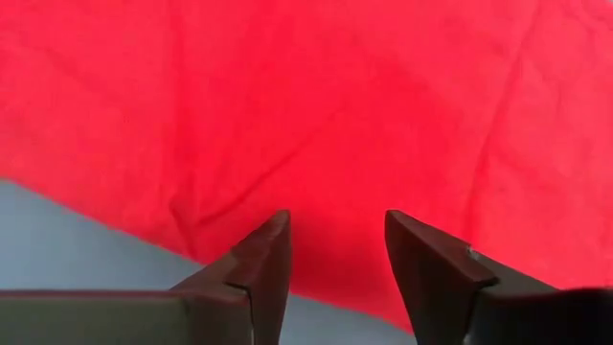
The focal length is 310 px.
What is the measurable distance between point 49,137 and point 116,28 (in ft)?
0.140

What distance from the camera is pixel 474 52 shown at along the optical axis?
0.503 feet

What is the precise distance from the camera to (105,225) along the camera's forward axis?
0.101 meters

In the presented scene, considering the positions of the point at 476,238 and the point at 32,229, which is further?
the point at 476,238

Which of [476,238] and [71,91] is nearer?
[71,91]

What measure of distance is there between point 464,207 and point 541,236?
51 millimetres

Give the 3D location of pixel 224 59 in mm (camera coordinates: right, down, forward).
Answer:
(-32, -44, 116)

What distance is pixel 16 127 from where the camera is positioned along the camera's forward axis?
9.6 centimetres

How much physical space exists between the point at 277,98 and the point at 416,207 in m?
0.076

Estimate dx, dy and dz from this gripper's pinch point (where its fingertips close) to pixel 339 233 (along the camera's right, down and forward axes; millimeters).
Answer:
(2, 4, 15)

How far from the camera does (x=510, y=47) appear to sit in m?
0.161

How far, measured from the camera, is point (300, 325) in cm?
11.8

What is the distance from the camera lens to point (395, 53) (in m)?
0.139

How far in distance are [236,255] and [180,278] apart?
0.157 ft

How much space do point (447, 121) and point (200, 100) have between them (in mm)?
109

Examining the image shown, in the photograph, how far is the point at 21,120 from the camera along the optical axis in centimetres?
9.6

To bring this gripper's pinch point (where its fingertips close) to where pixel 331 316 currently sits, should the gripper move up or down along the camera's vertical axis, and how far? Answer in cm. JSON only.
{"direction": "down", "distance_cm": 3.6}

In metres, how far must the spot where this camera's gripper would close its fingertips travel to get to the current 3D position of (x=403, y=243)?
0.027

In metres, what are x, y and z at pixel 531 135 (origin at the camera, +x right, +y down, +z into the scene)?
(0.115, -0.021, 0.160)

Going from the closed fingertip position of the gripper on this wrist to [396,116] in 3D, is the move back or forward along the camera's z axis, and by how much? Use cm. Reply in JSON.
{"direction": "forward", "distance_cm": 2.7}

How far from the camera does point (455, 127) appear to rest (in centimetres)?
14.6

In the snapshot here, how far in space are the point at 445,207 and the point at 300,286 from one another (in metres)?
0.075

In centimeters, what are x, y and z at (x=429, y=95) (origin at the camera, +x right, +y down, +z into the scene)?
(5.6, -3.7, 14.3)

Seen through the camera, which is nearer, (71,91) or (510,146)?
(71,91)

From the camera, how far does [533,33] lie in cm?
16.7
